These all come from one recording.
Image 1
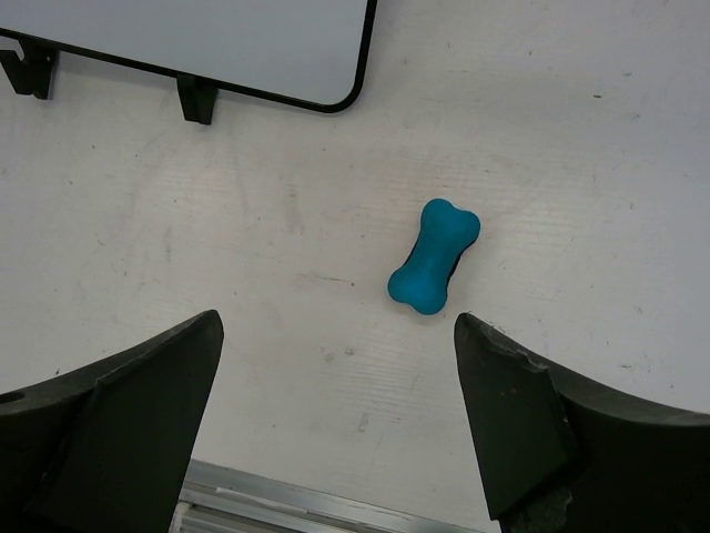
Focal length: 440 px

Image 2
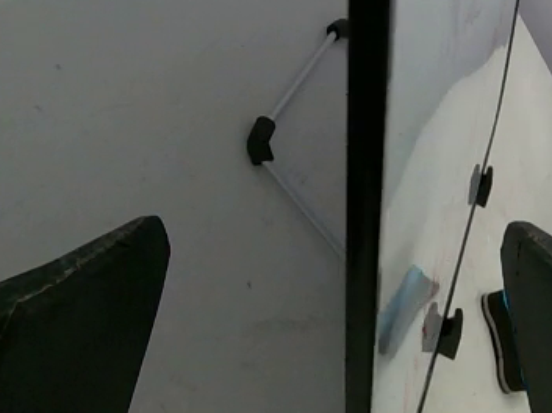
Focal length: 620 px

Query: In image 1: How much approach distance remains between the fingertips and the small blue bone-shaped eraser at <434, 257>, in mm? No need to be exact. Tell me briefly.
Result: Looks like 103 mm.
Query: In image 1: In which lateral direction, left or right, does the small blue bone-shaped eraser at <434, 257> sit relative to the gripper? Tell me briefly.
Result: From what I can see, right.
